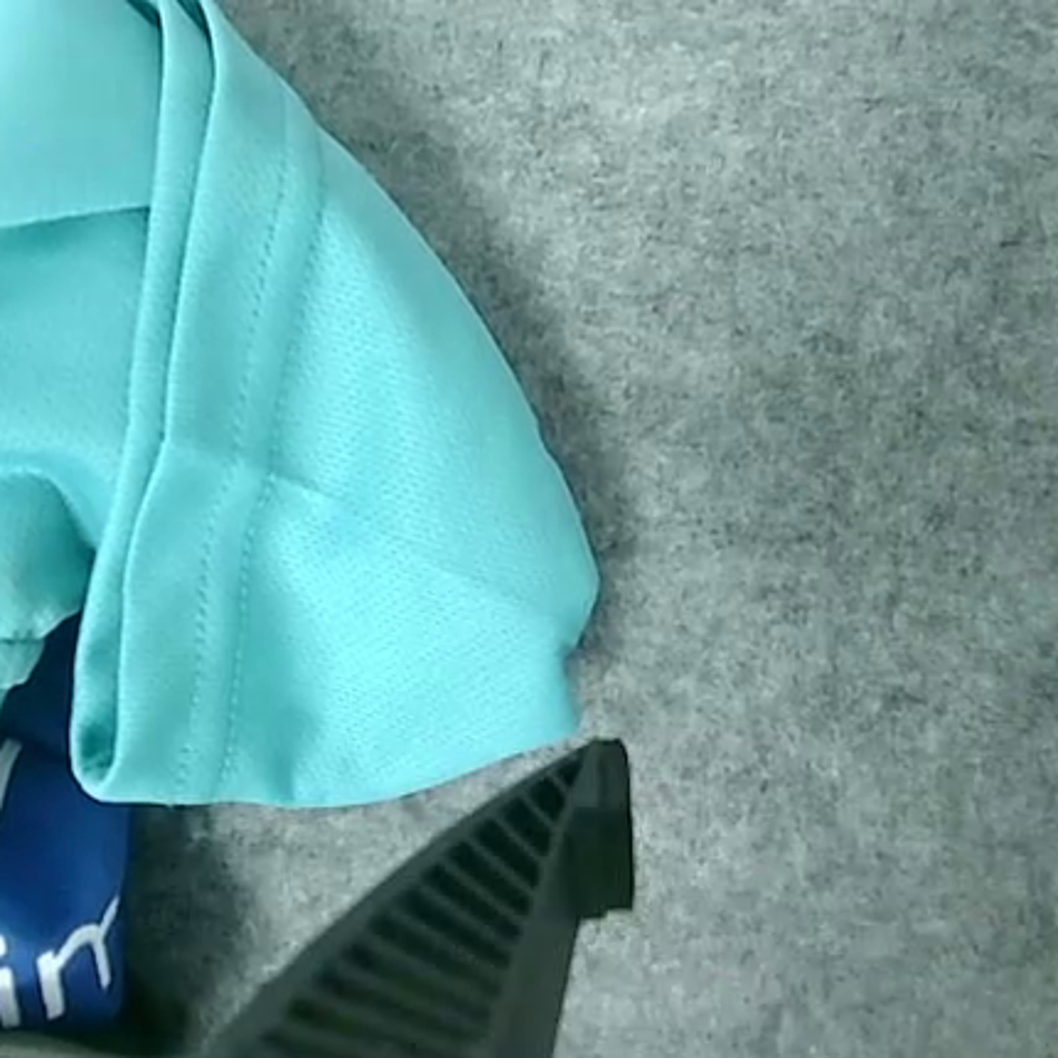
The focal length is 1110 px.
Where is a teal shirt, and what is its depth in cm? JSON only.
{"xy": [217, 419], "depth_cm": 16.3}
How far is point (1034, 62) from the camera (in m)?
0.205
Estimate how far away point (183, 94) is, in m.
0.162
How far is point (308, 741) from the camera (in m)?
0.184
